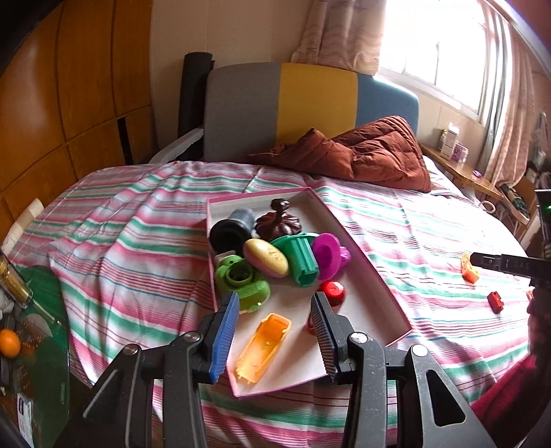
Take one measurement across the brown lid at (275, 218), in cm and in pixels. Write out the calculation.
Real span ≈ 5.1 cm
Edges: (256, 224), (291, 215)
Apparent span = √((291 - 256)² + (224 - 215)²) = 36 px
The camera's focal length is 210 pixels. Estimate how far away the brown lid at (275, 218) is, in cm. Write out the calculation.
Depth = focal length · real span / apparent span = 210 · 5.1 / 36 = 29.8 cm
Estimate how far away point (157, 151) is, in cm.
121.8
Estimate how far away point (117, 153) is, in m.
0.857
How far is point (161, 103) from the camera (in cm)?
103.9
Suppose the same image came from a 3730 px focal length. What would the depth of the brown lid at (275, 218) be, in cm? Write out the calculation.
Depth = focal length · real span / apparent span = 3730 · 5.1 / 36 = 528.4 cm
